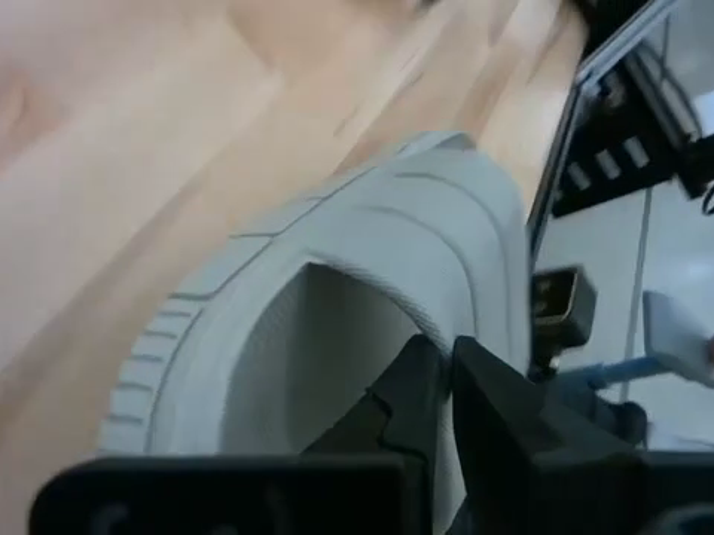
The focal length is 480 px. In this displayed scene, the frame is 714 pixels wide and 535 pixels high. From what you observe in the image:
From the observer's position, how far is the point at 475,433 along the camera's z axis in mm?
76

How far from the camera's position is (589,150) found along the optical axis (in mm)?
631

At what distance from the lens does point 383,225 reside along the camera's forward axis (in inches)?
4.31

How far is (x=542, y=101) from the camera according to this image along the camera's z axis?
430 millimetres

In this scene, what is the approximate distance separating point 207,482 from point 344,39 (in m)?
0.290

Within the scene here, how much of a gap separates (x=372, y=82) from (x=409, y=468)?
0.930 feet

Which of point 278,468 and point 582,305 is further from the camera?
point 582,305

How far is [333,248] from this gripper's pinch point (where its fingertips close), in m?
0.035

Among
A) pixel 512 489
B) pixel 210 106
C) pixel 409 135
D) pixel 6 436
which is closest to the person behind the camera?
pixel 512 489

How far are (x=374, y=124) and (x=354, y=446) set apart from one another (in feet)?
0.810

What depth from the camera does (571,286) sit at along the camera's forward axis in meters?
0.276

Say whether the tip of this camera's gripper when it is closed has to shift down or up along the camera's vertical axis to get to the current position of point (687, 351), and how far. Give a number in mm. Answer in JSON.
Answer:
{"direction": "down", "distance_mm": 98}

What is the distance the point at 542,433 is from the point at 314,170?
204mm

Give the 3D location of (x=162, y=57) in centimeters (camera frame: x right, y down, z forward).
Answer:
(-8.2, -8.9, 21.1)

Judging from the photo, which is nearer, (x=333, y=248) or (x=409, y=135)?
(x=333, y=248)

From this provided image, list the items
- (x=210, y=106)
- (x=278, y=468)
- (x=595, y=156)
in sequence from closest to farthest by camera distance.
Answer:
(x=278, y=468), (x=210, y=106), (x=595, y=156)

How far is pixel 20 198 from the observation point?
6.58 inches

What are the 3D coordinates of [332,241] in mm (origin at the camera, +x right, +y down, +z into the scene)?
(-5, -5, 103)

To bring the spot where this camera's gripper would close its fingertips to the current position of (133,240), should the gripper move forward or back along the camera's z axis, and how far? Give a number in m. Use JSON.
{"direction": "forward", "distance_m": 0.077}

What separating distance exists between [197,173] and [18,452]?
0.115m

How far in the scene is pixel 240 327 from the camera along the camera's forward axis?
0.288ft

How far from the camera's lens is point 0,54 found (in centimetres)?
17.4

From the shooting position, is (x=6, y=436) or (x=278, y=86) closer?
(x=6, y=436)

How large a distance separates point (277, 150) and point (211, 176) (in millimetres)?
38

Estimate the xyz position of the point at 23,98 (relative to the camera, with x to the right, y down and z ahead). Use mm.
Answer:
(-114, -58, 175)

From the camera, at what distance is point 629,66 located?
0.545m

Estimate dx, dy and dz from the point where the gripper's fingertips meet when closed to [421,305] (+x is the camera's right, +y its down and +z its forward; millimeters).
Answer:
(-7, -13, -17)
